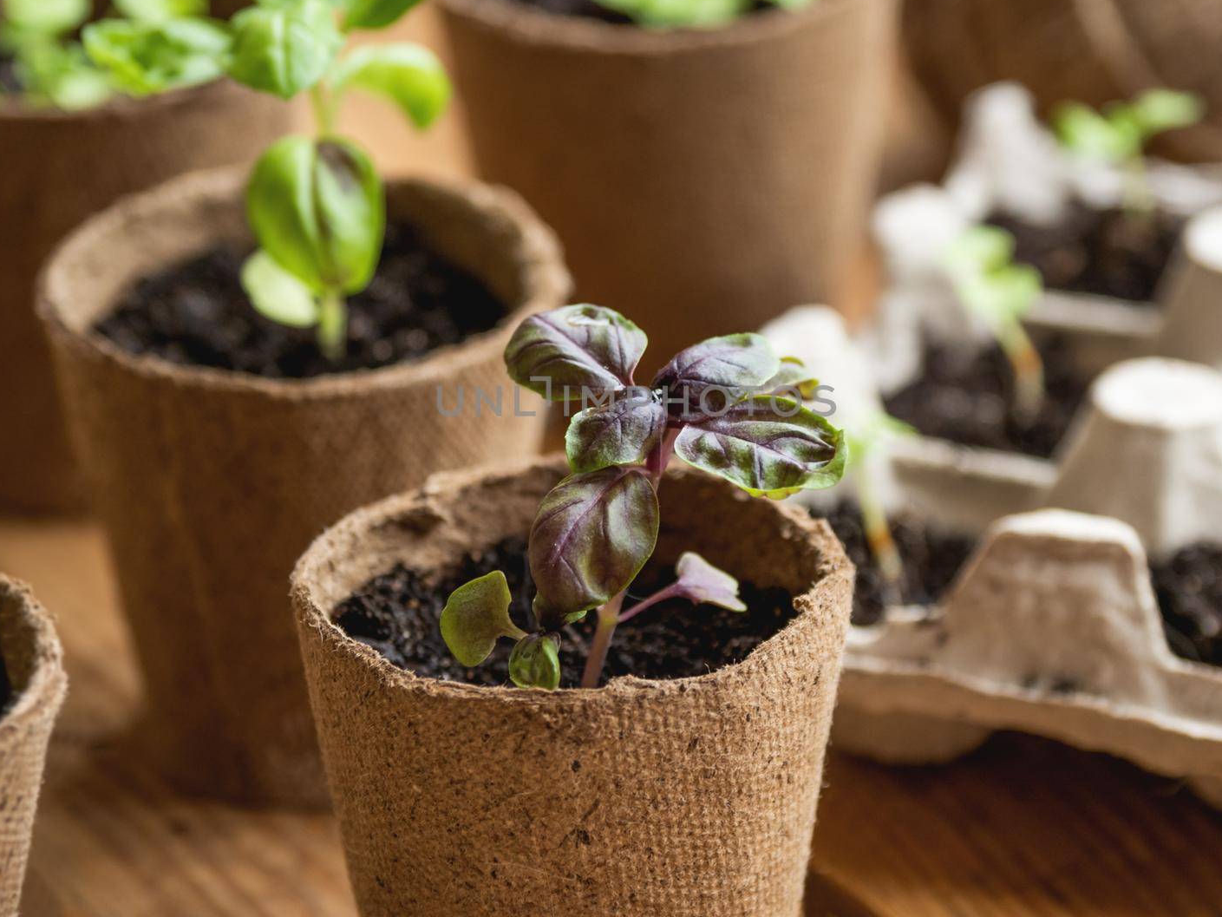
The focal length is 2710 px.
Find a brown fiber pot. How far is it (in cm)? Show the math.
Pixel: (260, 462)
Endpoints: (154, 756), (388, 185)
Size in the image = sqrt((388 - 154)^2 + (756 - 185)^2) = 617 px
True size: about 9.6 cm
Distance = focal length * true size / size in the image = 2710 * 9.6 / 617 = 42.2 cm
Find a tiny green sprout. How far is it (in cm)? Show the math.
Pixel: (628, 473)
Endpoints: (478, 662), (755, 337)
Size in the image = sqrt((755 - 478)^2 + (662 - 337)^2) = 427 px
True size: about 5.2 cm
Distance = focal length * true size / size in the image = 2710 * 5.2 / 427 = 33.0 cm
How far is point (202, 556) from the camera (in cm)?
41.8
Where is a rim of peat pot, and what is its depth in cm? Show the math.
Pixel: (128, 220)
Endpoints: (36, 283), (570, 278)
Size in the image = sqrt((570 - 36)^2 + (283 - 278)^2) = 534 px
True size: about 8.6 cm
Distance = focal length * true size / size in the image = 2710 * 8.6 / 534 = 43.6 cm
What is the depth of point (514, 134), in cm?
52.9
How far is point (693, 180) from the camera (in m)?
0.523
